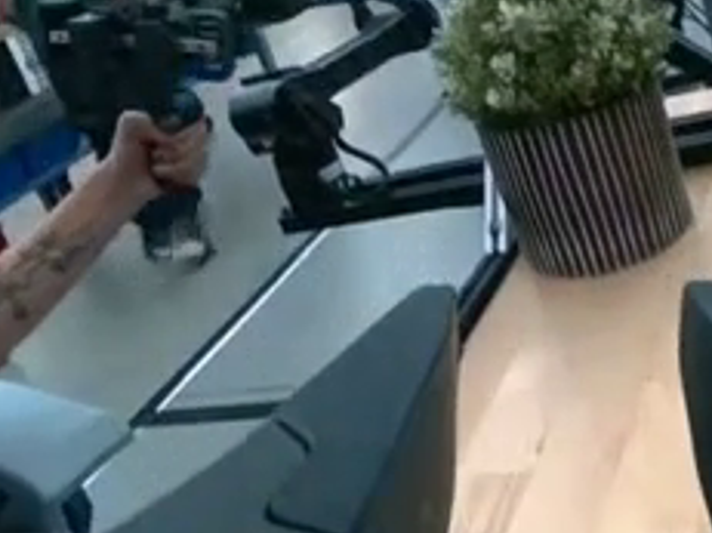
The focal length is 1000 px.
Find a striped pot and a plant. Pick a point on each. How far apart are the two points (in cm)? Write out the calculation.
Striped pot: pixel (587, 167), depth ~ 64.1 cm
Plant: pixel (559, 20), depth ~ 61.9 cm
Offset across the image ~ 9.4 cm
Depth offset = 64.1 - 61.9 = 2.2 cm
Distance = sqrt(offset across the image**2 + depth offset**2) = sqrt(9.4**2 + 2.2**2) = 9.7 cm
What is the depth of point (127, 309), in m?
3.272
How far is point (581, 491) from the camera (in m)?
0.473
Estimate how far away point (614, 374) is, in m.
0.554
